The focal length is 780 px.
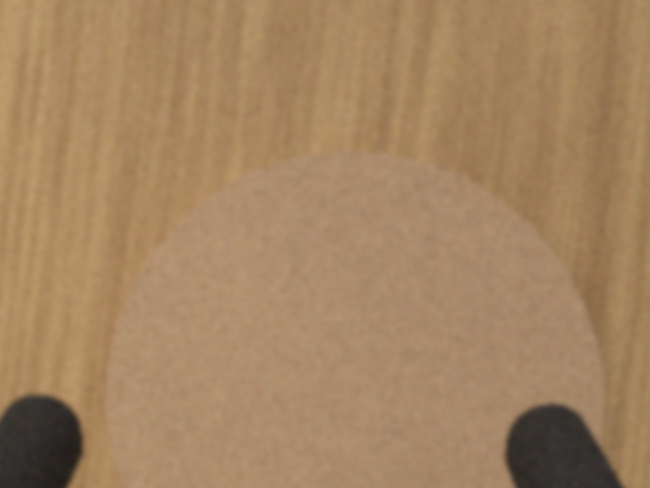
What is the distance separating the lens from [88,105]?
6.24 inches

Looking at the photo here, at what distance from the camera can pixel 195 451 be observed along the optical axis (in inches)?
6.01

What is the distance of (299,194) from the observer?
15.3 centimetres

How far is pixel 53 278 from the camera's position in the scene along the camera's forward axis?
6.22 inches

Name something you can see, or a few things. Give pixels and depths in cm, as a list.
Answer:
- coaster (345, 342): 15.2 cm

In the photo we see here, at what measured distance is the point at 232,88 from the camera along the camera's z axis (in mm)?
158

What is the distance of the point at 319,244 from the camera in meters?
0.153

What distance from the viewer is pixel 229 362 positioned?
15.3cm
